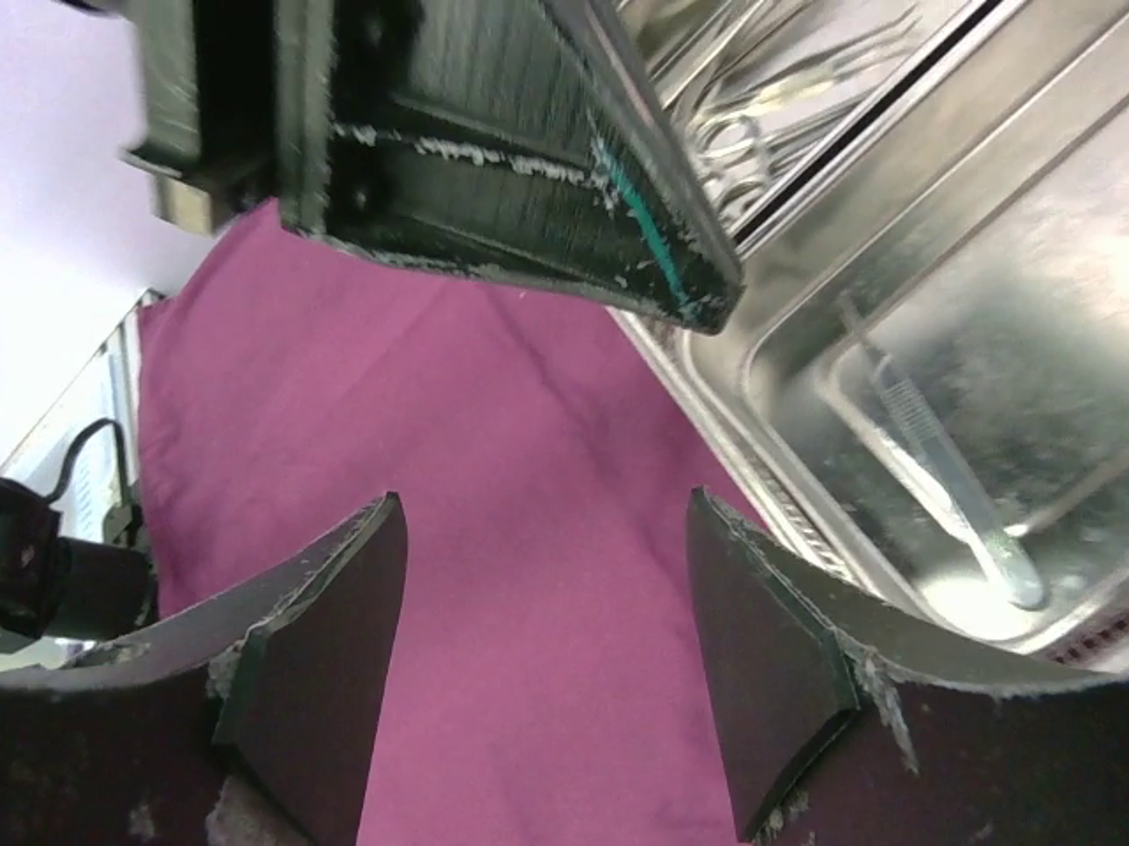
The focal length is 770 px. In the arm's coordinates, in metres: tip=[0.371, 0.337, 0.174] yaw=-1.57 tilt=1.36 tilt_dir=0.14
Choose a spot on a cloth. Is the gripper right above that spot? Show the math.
Cloth: pixel (350, 379)
Spot straight below the gripper: (786, 629)
Offset right in the image ~ -0.252 m
Offset up in the image ~ 0.175 m
Image right, in the arm's axes = (cos(yaw), sin(yaw)) = (cos(-1.57), sin(-1.57)) = (0.001, -1.000)
Image up, in the arm's axes = (-sin(yaw), cos(yaw)) = (1.000, 0.001)
Move = offset right * image right + offset up * image up = -0.252 * (0.001, -1.000) + 0.175 * (1.000, 0.001) = (0.175, 0.252) m
New position = tip + move = (0.371, 0.337) + (0.175, 0.252) = (0.546, 0.589) m
Distance to move = sqrt(0.175**2 + 0.252**2) = 0.307 m
Lined up (within 0.02 m)? 0.307 >= 0.02, so no
